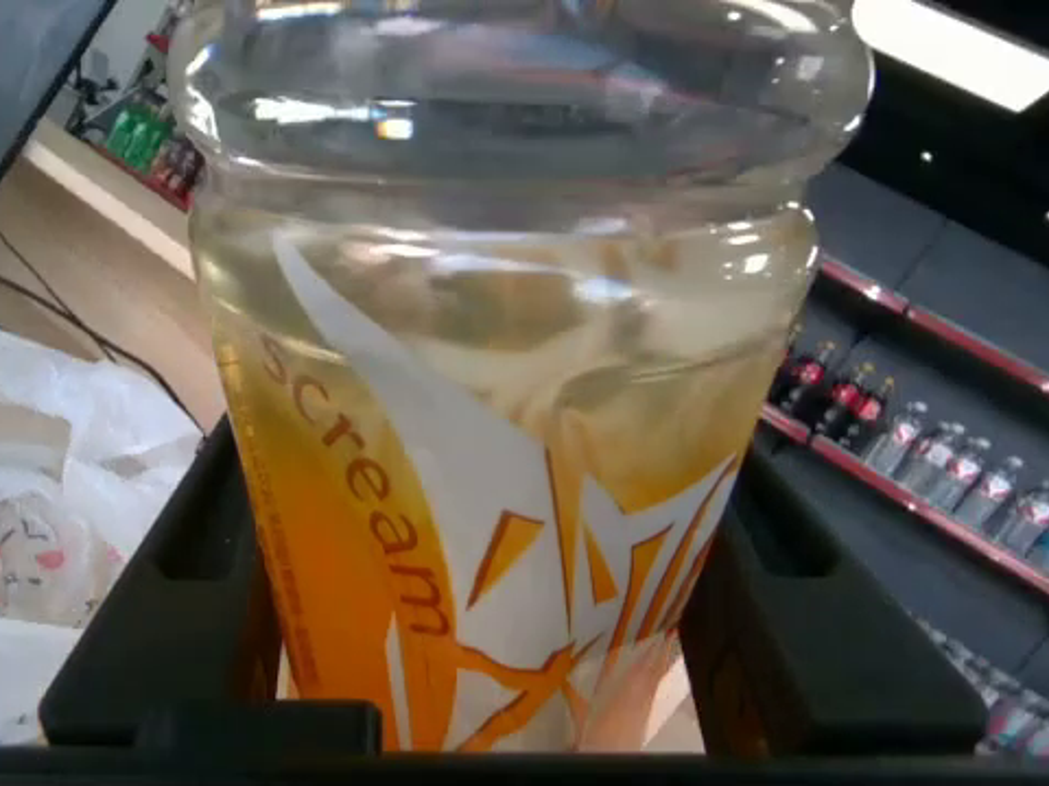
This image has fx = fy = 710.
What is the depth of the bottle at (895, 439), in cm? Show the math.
Real size ≈ 22.4 cm
Opposite edges: (874, 470), (920, 403)
Size in the image = √((920 - 874)² + (470 - 403)²) = 81 px
Distance = focal length × real size / size in the image = 710 × 22.4 / 81 = 196.3 cm
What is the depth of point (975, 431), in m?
1.961
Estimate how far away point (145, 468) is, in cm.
36.0
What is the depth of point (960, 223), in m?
2.187
